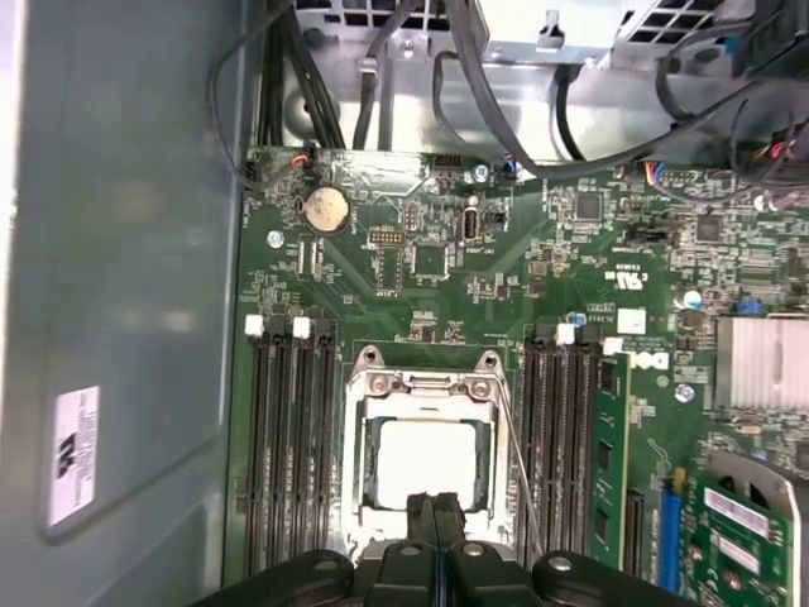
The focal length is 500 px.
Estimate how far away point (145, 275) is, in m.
0.151
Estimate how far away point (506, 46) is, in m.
0.159
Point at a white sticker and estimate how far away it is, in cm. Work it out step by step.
Pixel: (76, 457)
Endpoints: (70, 515), (79, 391)
Size in the image = √((79 - 70)² + (515 - 391)²) = 124 px
Real size ≈ 3.0 cm
Distance = focal length × real size / size in the image = 500 × 3.0 / 124 = 12.1 cm
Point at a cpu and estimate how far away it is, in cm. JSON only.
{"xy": [429, 459], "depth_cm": 22.3}
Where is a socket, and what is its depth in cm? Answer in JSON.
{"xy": [368, 381], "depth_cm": 22.6}
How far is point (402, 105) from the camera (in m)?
0.251
